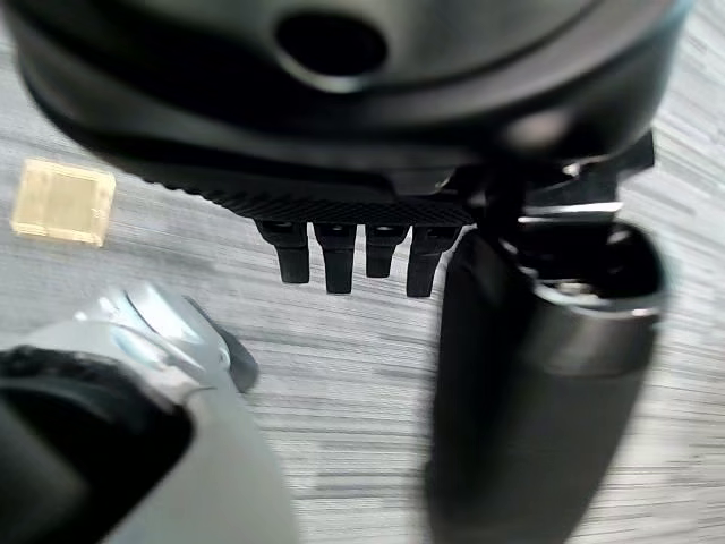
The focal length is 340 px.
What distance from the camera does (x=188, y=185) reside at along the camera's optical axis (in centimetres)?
6.6

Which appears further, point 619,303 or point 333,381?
point 333,381

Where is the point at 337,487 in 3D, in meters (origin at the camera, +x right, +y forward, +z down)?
(-0.075, 0.619, 0.363)

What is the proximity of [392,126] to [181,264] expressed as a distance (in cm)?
53.5

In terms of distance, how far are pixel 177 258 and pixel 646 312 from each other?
1.826 ft

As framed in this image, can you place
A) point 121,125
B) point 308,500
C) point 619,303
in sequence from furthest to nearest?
point 308,500 → point 619,303 → point 121,125

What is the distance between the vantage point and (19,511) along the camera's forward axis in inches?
4.01

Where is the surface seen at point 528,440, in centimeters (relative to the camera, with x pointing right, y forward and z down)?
(4.1, 9.3, 4.2)

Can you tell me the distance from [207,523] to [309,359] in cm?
41.3

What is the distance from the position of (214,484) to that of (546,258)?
0.220 meters

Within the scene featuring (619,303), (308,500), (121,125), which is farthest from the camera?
(308,500)

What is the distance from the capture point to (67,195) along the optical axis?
460 mm

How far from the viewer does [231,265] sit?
531 millimetres

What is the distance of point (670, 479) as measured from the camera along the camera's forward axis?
94.5 cm

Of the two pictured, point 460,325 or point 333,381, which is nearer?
point 460,325

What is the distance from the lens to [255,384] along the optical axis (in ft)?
1.805

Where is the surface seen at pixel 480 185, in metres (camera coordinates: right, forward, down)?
(0.021, 0.069, -0.020)

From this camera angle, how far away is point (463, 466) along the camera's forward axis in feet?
0.339

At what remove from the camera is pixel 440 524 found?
4.53 inches

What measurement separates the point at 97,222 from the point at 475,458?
57.3 cm

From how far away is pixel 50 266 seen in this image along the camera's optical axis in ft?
1.494

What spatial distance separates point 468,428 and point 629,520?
3.822 feet

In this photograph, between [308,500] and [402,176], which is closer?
[402,176]
